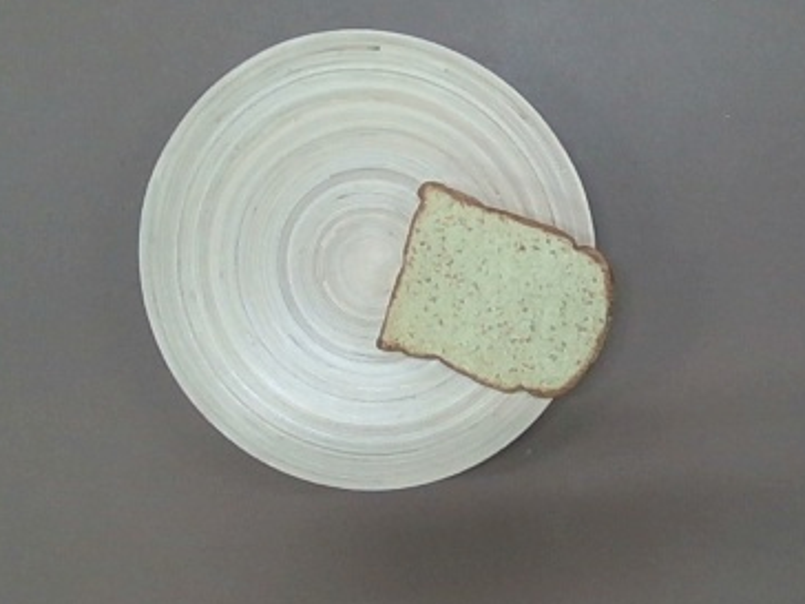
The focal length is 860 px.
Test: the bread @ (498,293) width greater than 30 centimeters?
No
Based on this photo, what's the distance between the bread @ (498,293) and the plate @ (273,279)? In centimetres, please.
15.8 centimeters
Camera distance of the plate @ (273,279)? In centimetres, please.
58.5 centimeters
